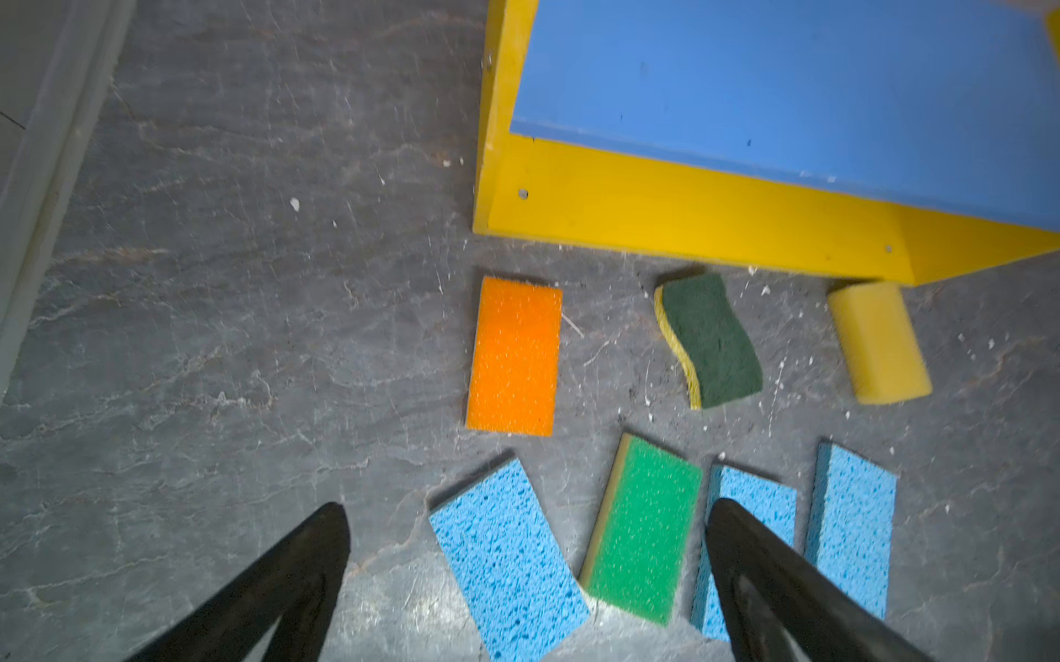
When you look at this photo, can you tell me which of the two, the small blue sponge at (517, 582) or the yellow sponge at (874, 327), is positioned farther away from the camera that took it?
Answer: The yellow sponge.
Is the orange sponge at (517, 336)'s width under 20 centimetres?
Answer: Yes.
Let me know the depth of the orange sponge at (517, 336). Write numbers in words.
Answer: Thirty centimetres.
